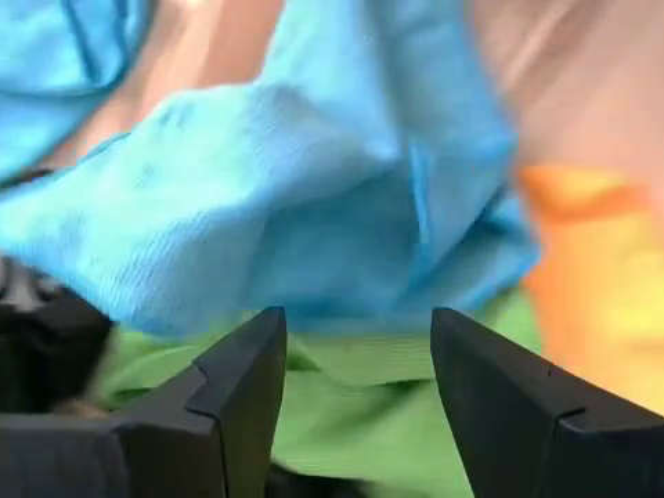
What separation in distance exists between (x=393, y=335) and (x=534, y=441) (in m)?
0.132

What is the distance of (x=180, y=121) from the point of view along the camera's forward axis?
0.528 ft

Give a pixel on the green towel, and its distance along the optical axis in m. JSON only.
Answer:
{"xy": [353, 372], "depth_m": 0.195}

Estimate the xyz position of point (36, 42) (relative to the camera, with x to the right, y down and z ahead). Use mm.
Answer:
(-177, -124, 262)

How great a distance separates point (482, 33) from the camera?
0.234 meters

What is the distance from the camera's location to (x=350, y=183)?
0.547 ft

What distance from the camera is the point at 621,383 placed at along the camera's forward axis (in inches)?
9.55

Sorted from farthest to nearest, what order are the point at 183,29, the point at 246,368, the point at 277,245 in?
the point at 183,29, the point at 277,245, the point at 246,368

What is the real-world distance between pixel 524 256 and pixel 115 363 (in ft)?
0.743

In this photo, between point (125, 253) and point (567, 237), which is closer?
point (125, 253)

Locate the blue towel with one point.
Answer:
[291, 208]

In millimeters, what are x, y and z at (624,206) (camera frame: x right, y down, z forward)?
(151, -22, 232)

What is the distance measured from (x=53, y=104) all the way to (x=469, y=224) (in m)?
0.259

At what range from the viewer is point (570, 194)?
0.771 feet

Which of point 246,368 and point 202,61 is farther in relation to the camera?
point 202,61

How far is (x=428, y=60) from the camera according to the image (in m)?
0.221

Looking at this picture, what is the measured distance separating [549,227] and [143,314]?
0.203 meters

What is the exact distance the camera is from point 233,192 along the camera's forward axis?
144 mm

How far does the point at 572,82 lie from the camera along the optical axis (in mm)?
230
